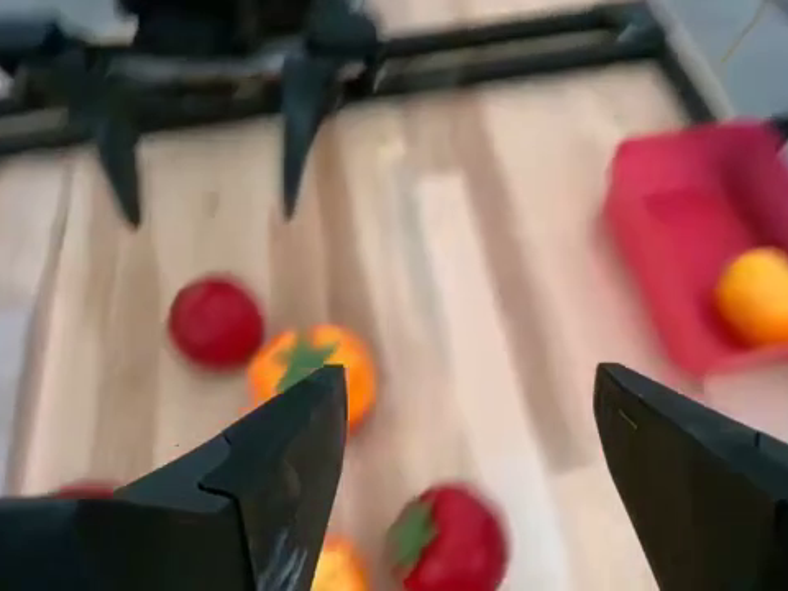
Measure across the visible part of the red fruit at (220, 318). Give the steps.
True size ≈ 6.0 cm
Edges: (185, 354), (247, 291)
Size in the image = √((247 - 185)² + (354 - 291)²) = 88 px
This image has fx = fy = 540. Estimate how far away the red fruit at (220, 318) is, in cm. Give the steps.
Depth = focal length · true size / size in the image = 540 · 6.0 / 88 = 36.8 cm
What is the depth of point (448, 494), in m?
0.301
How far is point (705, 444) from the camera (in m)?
0.071
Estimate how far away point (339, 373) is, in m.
0.102
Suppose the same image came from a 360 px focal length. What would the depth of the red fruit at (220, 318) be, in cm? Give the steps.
Depth = focal length · true size / size in the image = 360 · 6.0 / 88 = 24.5 cm
